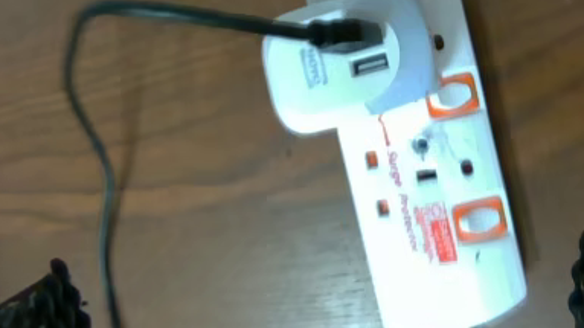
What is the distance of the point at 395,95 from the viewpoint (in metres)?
0.182

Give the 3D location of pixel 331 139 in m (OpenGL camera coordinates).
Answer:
(0.021, 0.013, -0.255)

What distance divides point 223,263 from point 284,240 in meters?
0.043

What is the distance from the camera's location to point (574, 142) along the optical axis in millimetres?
212

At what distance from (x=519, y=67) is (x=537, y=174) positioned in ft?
0.161

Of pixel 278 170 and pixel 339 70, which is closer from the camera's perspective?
pixel 339 70

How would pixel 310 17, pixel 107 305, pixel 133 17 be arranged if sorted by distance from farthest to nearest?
1. pixel 107 305
2. pixel 133 17
3. pixel 310 17

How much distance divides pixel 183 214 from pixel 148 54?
0.316ft

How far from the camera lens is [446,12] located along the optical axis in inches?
7.94

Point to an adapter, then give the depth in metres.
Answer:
(324, 75), 0.189 metres

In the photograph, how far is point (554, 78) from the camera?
210 mm

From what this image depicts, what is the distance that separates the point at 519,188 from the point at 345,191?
8.3cm

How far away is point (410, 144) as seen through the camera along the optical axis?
212mm

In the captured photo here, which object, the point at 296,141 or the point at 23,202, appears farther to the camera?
the point at 23,202

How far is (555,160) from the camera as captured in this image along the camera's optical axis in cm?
21.6

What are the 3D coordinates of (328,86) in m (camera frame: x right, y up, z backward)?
(0.014, 0.030, -0.190)

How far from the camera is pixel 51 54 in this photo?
0.317 meters

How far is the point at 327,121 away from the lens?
0.195 m
